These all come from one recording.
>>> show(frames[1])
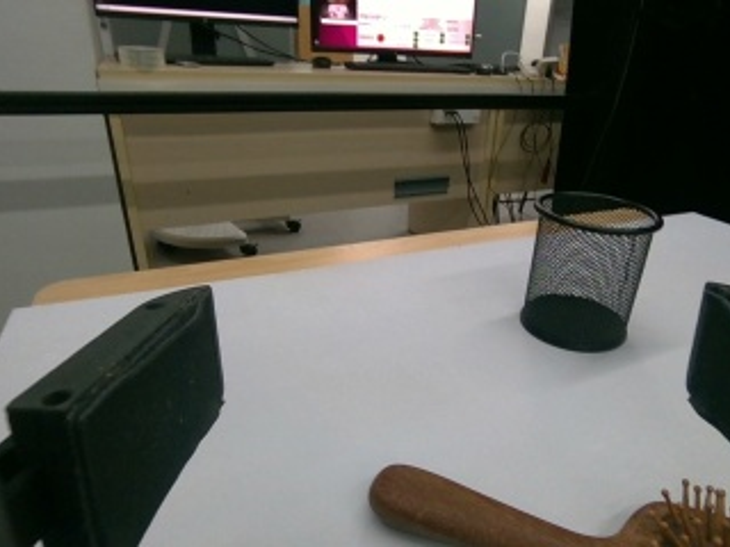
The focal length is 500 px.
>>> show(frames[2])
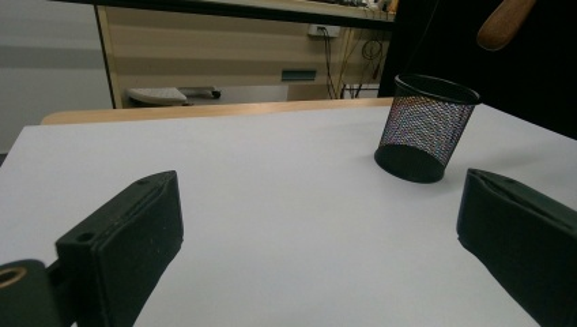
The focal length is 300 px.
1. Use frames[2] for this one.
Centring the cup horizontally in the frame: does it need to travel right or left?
left
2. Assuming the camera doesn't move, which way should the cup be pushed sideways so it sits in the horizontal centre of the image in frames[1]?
left
